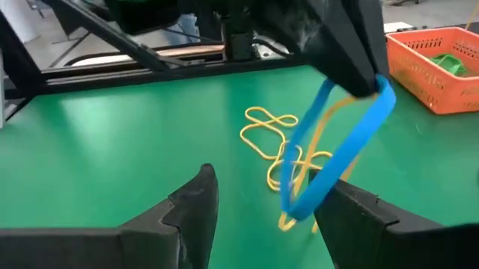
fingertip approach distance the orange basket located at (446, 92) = 18.1 cm.
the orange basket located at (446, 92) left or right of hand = Right.
